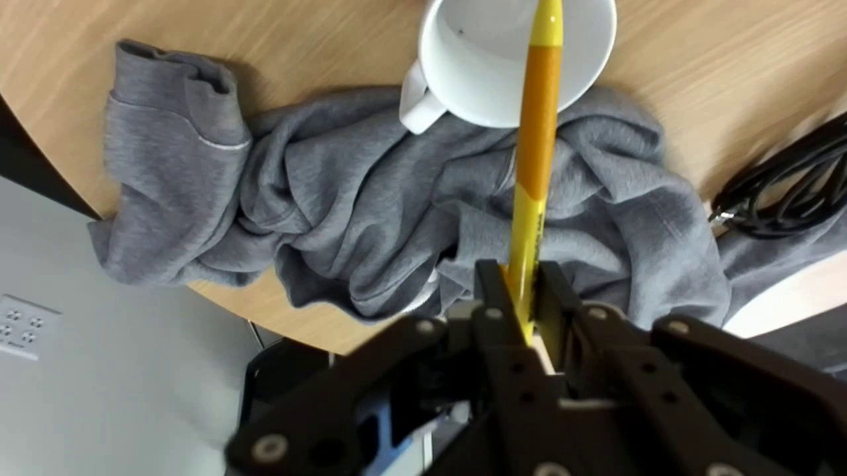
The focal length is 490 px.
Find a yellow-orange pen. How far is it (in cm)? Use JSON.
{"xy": [537, 126], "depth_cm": 14.0}
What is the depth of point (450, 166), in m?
0.340
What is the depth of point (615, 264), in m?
0.424
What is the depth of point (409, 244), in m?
0.368
